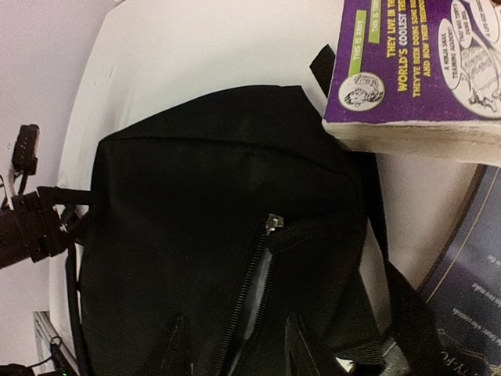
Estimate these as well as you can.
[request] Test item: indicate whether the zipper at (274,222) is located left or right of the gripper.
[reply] I'd say right.
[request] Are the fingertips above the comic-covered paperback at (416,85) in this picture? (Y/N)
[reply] N.
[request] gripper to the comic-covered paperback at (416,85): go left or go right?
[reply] I'd say right.
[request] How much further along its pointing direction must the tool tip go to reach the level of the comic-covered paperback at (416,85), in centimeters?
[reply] Around 4.5 cm to go.
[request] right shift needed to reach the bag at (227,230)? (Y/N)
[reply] N
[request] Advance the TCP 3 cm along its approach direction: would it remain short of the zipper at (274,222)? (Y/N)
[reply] Y
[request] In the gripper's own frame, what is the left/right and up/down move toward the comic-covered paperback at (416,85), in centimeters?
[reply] Move the gripper 7.4 cm right and 8.5 cm up.
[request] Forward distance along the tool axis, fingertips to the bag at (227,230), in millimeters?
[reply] Close to 80 mm.
